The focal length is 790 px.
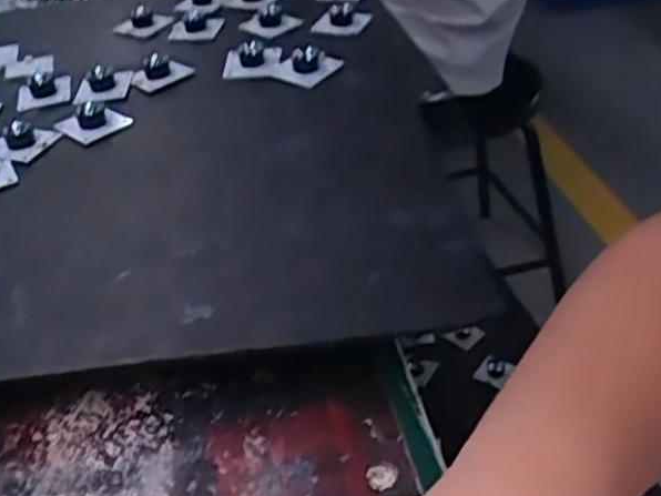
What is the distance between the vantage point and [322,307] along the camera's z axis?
40.7cm

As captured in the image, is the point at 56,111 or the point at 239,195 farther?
the point at 56,111

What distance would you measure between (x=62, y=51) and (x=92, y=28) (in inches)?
1.73

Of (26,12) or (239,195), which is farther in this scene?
(26,12)

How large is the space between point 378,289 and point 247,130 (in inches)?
7.82

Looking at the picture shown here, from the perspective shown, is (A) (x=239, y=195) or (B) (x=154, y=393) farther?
(A) (x=239, y=195)

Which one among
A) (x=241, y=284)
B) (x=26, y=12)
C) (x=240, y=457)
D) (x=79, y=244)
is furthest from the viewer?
(x=26, y=12)

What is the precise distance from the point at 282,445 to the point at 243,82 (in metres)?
0.33

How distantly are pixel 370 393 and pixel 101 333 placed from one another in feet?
0.46

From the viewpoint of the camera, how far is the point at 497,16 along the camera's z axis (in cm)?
116.7

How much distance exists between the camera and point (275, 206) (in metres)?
0.47

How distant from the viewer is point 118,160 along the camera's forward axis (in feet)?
1.81

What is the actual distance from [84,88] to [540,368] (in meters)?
0.46

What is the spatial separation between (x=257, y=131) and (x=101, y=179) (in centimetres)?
11.4

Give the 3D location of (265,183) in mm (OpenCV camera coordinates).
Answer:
(-41, -41, 500)

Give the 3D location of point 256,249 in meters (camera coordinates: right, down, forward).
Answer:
(-0.042, 0.001, 0.444)

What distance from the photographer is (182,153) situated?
1.754 ft

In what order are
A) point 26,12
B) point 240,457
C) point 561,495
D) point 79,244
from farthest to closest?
point 26,12 > point 79,244 > point 240,457 > point 561,495

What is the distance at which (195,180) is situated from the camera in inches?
19.69

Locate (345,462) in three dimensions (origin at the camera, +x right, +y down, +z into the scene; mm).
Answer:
(7, 100, 372)

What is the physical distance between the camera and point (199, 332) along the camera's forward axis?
39.6 cm

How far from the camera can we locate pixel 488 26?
1179mm

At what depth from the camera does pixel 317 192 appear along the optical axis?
19.55 inches
